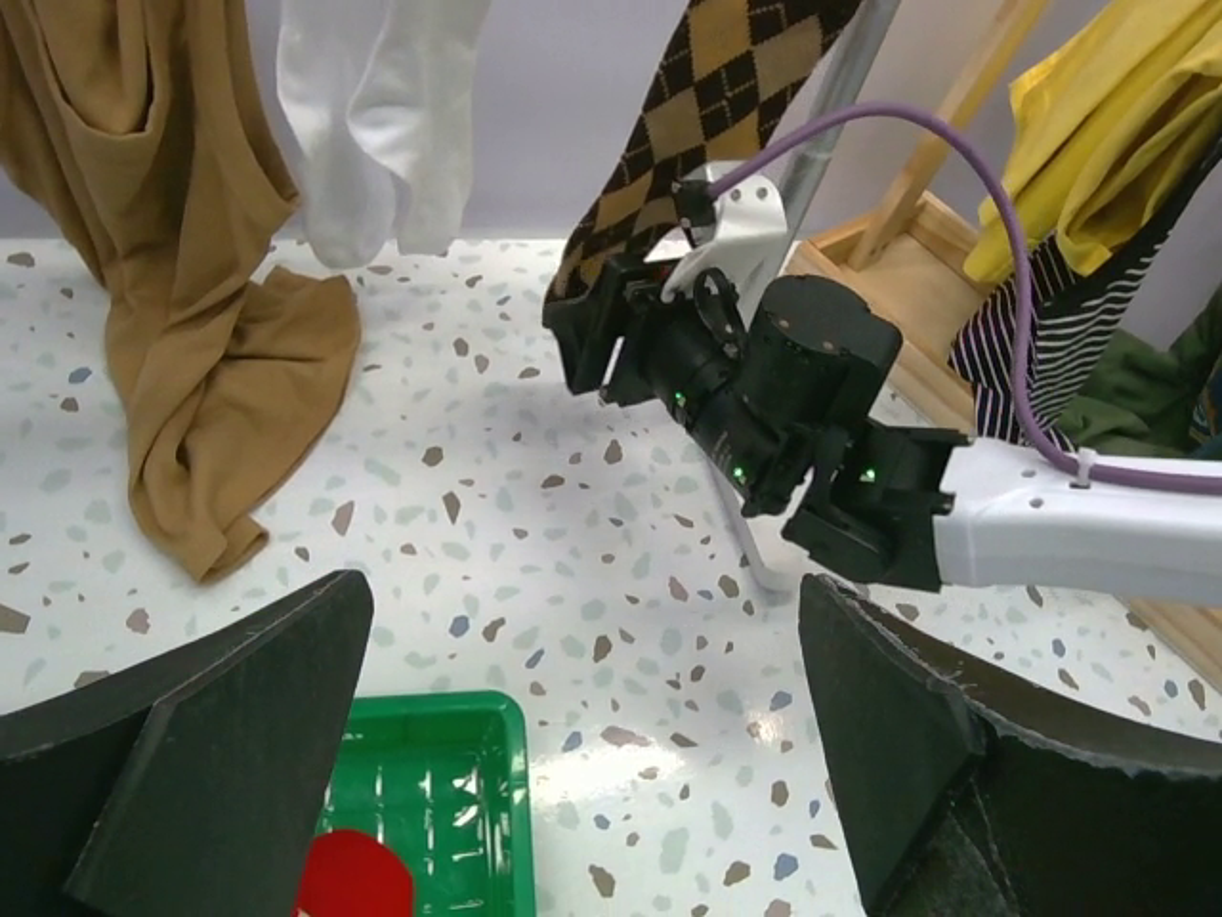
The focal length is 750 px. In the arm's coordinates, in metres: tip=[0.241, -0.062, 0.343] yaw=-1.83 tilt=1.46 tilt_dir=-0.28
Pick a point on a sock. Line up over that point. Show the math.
Sock: pixel (739, 58)
Spot straight below the gripper: (472, 843)
Offset right in the image ≈ 0.072 m
Offset up in the image ≈ 0.291 m
Image right, in the arm's axes = (cos(yaw), sin(yaw)) = (cos(-1.83), sin(-1.83)) = (-0.256, -0.967)
Image up, in the arm's axes = (-sin(yaw), cos(yaw)) = (0.967, -0.256)
Move = offset right · image right + offset up · image up = 0.072 · (-0.256, -0.967) + 0.291 · (0.967, -0.256) = (0.263, -0.144) m
New position = tip + move = (0.241, -0.062) + (0.263, -0.144) = (0.504, -0.206) m
Length of the move = √(0.263² + (-0.144)²) = 0.300 m
Lined up already (within 0.02 m)? 0.300 ≥ 0.02, so no
